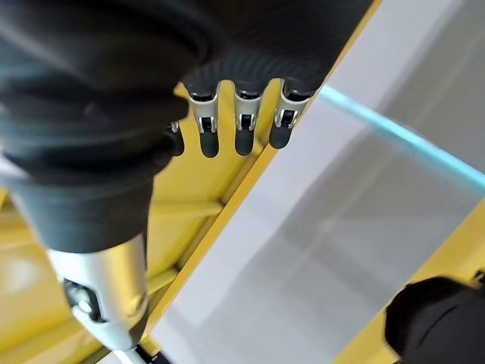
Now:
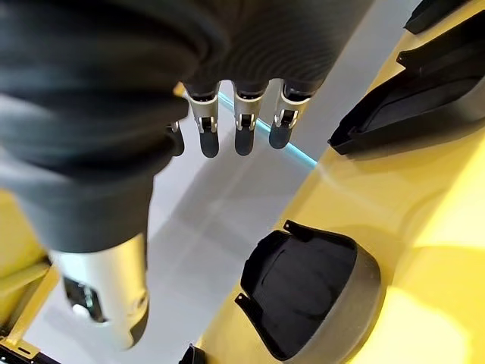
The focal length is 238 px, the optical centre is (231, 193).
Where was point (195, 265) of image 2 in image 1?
[302, 287]
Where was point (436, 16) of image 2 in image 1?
out of view
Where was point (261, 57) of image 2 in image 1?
on the gripper
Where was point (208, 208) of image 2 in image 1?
[320, 226]
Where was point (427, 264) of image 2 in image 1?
out of view
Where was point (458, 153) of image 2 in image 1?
out of view
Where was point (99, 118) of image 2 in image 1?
on the gripper
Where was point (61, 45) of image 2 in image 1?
on the gripper
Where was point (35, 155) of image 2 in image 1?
on the gripper
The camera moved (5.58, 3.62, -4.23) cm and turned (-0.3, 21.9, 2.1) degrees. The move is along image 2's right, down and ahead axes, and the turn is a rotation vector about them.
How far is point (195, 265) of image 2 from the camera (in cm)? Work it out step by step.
In image 1: (302, 287)
Lens distortion: small
Without the rotation = (302, 287) rotated by (0.3, -21.9, -2.1) degrees = (212, 281)
Shift in x = 212 − 195 = 17 px
Pixels from centre = 212 − 231 = -19 px
Depth = (focal length × move right − pixels from centre × move ahead) ÷ shift = (238 × 5.58 − (-19) × (-4.23)) ÷ 17 = (1328.04 − 80.37) ÷ 17 = 1247.67 ÷ 17 = 73.4 cm
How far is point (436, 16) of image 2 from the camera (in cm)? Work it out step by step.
In image 1: out of view, so can't triangulate
Estimated depth ≈ 45.0 cm
